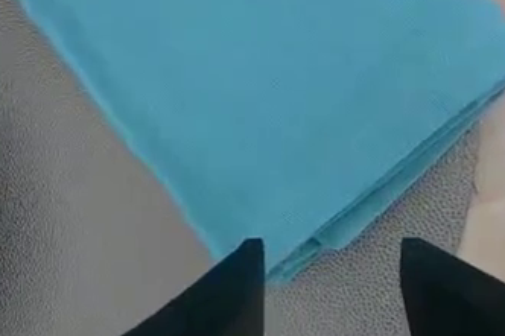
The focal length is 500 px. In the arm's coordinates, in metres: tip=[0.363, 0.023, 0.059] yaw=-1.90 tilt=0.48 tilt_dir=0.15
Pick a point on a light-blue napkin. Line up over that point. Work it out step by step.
Light-blue napkin: pixel (289, 52)
Where the gripper would land: (356, 239)
Offset right in the image ≈ -0.022 m
Offset up in the image ≈ 0.062 m
Image right, in the arm's axes = (cos(yaw), sin(yaw)) = (cos(-1.90), sin(-1.90)) = (-0.323, -0.946)
Image up, in the arm's axes = (-sin(yaw), cos(yaw)) = (0.946, -0.323)
Move = offset right * image right + offset up * image up = -0.022 * (-0.323, -0.946) + 0.062 * (0.946, -0.323) = (0.066, 0.001) m
Goal = tip + move = (0.363, 0.023) + (0.066, 0.001) = (0.429, 0.024) m
Length of the move = sqrt(0.066^2 + 0.001^2) = 0.066 m
Lined up before the move (within 0.02 m)? 0.066 >= 0.02, so no
